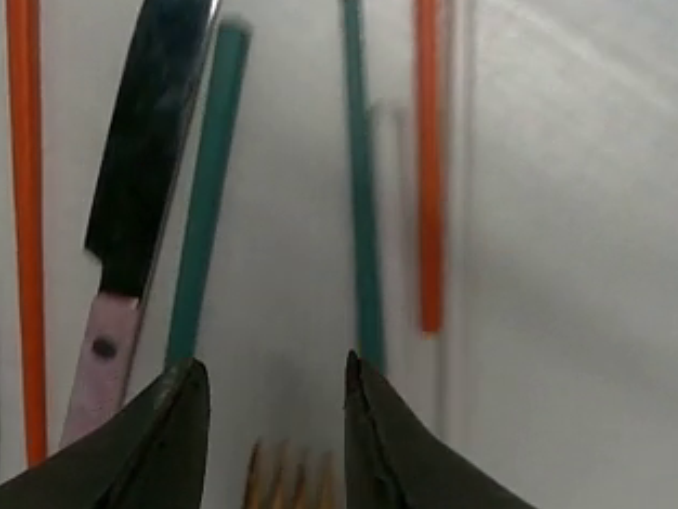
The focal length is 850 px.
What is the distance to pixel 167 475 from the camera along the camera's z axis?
10.4cm

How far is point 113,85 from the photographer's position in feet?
0.658

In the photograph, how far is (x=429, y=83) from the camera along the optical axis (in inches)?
7.65

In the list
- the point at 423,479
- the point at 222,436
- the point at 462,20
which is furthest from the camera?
the point at 222,436

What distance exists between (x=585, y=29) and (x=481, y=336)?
0.074m

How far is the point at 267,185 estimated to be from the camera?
20.2 centimetres

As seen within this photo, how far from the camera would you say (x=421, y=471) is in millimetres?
94

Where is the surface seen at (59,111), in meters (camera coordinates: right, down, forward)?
(-0.067, -0.034, 0.202)

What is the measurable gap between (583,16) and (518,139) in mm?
30

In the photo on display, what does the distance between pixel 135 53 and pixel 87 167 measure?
30 millimetres

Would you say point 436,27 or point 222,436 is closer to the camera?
point 436,27

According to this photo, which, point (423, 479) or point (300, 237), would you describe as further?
point (300, 237)

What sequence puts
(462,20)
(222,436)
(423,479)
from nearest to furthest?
(423,479) < (462,20) < (222,436)

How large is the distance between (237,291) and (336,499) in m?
0.059

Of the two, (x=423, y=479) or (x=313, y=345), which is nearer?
(x=423, y=479)

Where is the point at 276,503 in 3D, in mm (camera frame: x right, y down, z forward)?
(-16, 64, 214)

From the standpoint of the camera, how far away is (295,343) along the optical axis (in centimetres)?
20.9

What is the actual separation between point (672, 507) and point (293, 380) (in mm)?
99

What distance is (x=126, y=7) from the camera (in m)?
0.197

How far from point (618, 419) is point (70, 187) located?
0.476ft

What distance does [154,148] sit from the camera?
0.201 m

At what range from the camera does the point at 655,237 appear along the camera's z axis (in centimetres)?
19.9

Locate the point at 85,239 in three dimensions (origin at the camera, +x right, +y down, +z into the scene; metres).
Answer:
(-0.062, -0.004, 0.205)
